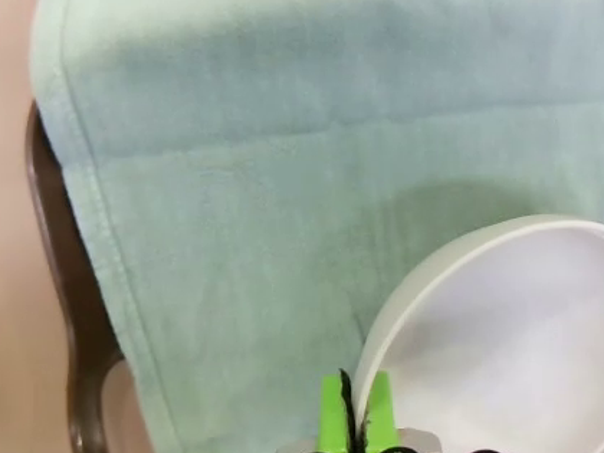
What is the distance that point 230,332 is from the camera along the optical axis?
0.174m

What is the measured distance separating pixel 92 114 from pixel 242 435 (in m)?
0.123

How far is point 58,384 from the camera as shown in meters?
0.172

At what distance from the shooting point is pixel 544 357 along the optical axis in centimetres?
16.5

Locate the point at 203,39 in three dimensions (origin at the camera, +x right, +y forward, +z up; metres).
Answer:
(-0.029, 0.144, 0.054)

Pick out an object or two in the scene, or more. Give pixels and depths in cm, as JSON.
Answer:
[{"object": "dark tray handle", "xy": [81, 394], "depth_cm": 17.3}, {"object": "white bowl", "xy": [525, 351], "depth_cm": 16.4}, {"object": "mat", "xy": [338, 76], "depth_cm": 16.0}]

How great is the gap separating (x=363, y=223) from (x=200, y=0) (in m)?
0.090

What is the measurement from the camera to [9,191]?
0.507 ft

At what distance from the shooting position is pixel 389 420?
11.4 cm

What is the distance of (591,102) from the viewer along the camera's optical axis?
0.184 metres

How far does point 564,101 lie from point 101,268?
0.179 metres

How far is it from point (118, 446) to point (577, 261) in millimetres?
176

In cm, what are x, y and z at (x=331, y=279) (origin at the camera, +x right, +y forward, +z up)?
(1.0, 17.8, -1.8)

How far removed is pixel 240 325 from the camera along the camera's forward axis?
174 mm

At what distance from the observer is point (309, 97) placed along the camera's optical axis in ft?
0.529
